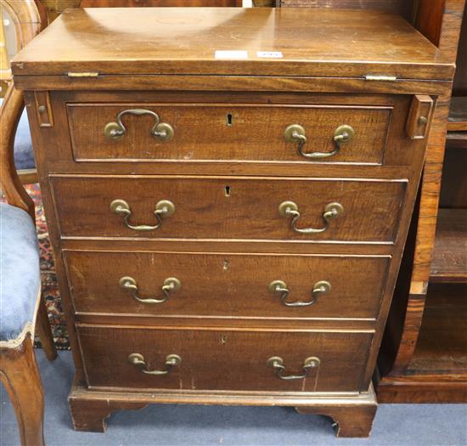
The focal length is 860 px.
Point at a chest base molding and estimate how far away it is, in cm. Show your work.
Location: (325, 404)
Opposite edges: (68, 402), (376, 407)
Size in pixels = √((376 − 68)² + (407 − 402)²) = 308 px
Actual size ≈ 57.2 cm
Depth = focal length × actual size ÷ size in pixels = 860 × 57.2 ÷ 308 = 159.7 cm
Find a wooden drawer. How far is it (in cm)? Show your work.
Location: (229, 206)
Opposite edges: (56, 204), (397, 209)
Size in pixels = √((397 − 56)² + (209 − 204)²) = 341 px
Actual size ≈ 54.1 cm
Depth = focal length × actual size ÷ size in pixels = 860 × 54.1 ÷ 341 = 136.4 cm
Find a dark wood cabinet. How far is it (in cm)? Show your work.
Location: (230, 199)
Opposite edges: (193, 403), (264, 8)
Size in pixels = √((264 − 193)² + (403 − 8)²) = 401 px
Actual size ≈ 63.6 cm
Depth = focal length × actual size ÷ size in pixels = 860 × 63.6 ÷ 401 = 136.4 cm
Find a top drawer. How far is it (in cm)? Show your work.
Location: (230, 133)
Opposite edges: (70, 131), (385, 133)
Size in pixels = √((385 − 70)² + (133 − 131)²) = 315 px
Actual size ≈ 47.5 cm
Depth = focal length × actual size ÷ size in pixels = 860 × 47.5 ÷ 315 = 129.7 cm
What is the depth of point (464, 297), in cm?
183.9
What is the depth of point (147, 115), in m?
1.278
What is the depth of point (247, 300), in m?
1.471
